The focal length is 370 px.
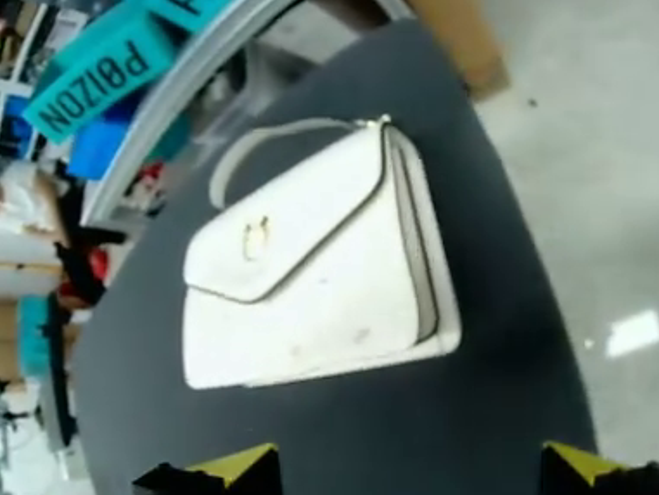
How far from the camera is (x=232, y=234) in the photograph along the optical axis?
253mm

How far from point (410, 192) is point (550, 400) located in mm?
138

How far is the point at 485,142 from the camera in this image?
0.211 meters

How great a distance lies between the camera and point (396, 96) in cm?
26.3

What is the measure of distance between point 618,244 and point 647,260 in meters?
0.086

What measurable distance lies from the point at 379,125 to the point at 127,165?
0.859m

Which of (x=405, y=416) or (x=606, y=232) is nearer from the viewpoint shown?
(x=405, y=416)

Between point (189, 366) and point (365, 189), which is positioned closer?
point (365, 189)

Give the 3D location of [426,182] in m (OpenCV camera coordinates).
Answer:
(0.061, -0.043, 0.232)

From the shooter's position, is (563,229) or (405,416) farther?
(563,229)

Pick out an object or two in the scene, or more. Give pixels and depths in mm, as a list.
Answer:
- white flap handbag (313,267): 197 mm

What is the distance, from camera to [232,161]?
0.363 m

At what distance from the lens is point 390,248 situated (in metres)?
0.170

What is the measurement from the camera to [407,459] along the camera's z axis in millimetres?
202

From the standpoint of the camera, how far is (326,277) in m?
0.190

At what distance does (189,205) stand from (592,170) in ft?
2.957

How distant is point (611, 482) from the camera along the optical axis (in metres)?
0.052

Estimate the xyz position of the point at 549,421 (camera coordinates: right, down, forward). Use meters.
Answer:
(0.115, 0.091, 0.154)
